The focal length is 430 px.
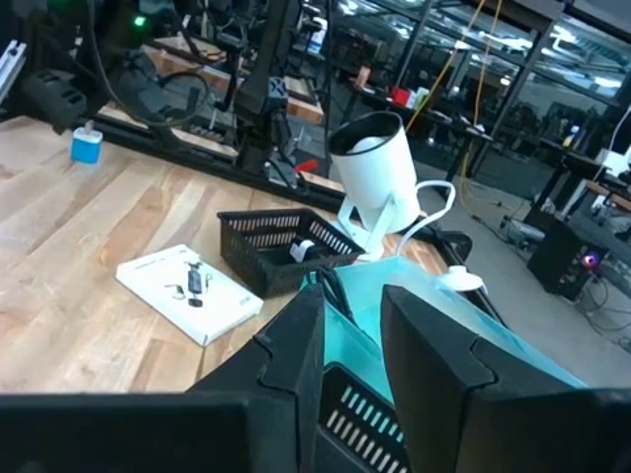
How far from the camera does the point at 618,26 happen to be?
3845 millimetres

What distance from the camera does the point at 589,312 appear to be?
3222mm

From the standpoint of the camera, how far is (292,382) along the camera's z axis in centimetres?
6.0

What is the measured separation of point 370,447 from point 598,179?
400.9 cm

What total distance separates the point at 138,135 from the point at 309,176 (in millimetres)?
310

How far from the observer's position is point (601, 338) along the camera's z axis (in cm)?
288.3

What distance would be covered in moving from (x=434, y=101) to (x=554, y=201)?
143.4cm

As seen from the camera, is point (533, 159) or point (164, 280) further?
point (533, 159)

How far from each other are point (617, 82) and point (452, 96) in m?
1.548

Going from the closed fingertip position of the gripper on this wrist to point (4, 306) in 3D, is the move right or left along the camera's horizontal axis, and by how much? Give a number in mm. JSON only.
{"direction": "left", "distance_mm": 255}

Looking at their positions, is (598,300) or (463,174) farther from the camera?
(463,174)

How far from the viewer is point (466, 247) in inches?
31.13

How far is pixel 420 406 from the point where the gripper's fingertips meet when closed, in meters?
0.033

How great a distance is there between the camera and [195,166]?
723 millimetres

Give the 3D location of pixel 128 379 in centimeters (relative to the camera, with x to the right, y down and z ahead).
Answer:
(-13.8, 10.5, 31.5)

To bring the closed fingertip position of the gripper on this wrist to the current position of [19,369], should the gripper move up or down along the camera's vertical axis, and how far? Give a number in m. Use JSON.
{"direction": "down", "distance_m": 0.073}

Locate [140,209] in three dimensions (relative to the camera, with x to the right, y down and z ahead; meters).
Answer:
(-0.221, -0.034, 0.540)

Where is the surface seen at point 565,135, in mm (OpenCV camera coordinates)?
(2433, -976, 4100)

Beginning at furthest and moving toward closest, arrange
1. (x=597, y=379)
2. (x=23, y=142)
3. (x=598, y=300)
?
(x=598, y=300), (x=597, y=379), (x=23, y=142)

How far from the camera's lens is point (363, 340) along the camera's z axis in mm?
359

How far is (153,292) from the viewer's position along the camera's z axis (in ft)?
1.305

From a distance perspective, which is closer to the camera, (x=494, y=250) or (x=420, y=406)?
(x=420, y=406)

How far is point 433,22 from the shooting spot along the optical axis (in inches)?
150.97

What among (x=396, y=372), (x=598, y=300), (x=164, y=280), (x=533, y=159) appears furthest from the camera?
(x=533, y=159)

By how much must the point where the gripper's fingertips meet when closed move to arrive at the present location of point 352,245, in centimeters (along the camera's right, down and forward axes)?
(3.7, -0.7, 44.2)

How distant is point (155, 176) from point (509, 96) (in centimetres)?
420.9

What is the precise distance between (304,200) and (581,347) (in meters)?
2.650
